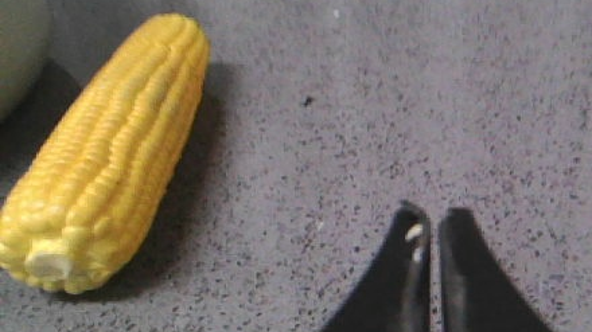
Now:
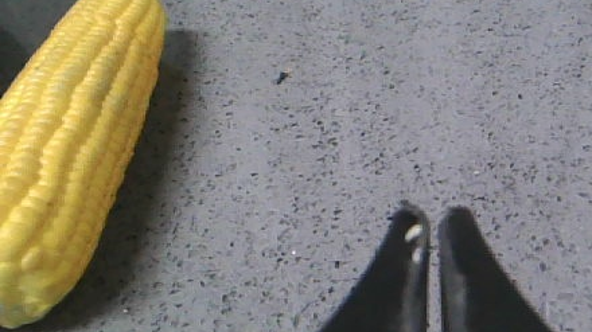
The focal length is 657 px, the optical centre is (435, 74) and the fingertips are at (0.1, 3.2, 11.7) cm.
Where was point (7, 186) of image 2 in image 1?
[83, 166]
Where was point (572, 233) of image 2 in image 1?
[563, 227]
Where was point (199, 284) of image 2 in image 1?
[236, 264]
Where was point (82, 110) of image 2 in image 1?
[144, 112]
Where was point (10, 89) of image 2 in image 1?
[81, 96]
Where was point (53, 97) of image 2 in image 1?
[119, 101]
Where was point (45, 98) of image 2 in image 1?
[112, 102]
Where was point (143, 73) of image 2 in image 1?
[191, 89]
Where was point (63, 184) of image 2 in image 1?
[128, 170]
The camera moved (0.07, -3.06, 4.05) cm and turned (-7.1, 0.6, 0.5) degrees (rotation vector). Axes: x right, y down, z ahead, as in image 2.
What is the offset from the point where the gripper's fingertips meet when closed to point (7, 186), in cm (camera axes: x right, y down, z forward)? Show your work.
Match in image 1: (83, 166)
Lens distortion: small
Without the rotation = (83, 166) rotated by (7.1, -0.6, -0.5) degrees = (78, 87)
Disparity in y = 87 - 186 = -99 px
Pixels from centre = 87 - 74 = 13 px
Depth = (focal length · move down - pixels from centre · move ahead) / disparity = (657 · (-3.06) - 13 · 4.05) / (-99) = (-2010.42 - 52.65) / (-99) = -2063.07 / (-99) = 20.8 cm
Right of the camera ≈ -13.4 cm
Down from the camera ≈ 3.5 cm
From the fingertips = (right, down, depth) - fingertips = (-13.4, 3.5, 20.8) - (0.1, 3.2, 11.7) = (-13.5, 0.3, 9.1) cm
Is that point where the fingertips would close? no
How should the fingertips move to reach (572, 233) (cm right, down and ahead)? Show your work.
Match in image 1: (563, 227)
Lens distortion: small
Without the rotation = (563, 227) rotated by (7.1, -0.6, -0.5) degrees = (554, 142)
Disparity in y = 142 - 233 = -91 px
Pixels from centre = 142 - 74 = 68 px
Depth = (focal length · move down - pixels from centre · move ahead) / disparity = (657 · (-3.06) - 68 · 4.05) / (-91) = (-2010.42 - 275.4) / (-91) = -2285.82 / (-91) = 25.1 cm
Right of the camera = (x - centre x) · depth / focal length = (572 - 435) · 25.1 / 657 = 5.2 cm
Down from the camera = (y - centre y) · depth / focal length = (233 - 74) · 25.1 / 657 = 6.1 cm
From the fingertips = (right, down, depth) - fingertips = (5.2, 6.1, 25.1) - (0.1, 3.2, 11.7) = (5.1, 2.9, 13.4) cm
Is that point where the fingertips would close? no
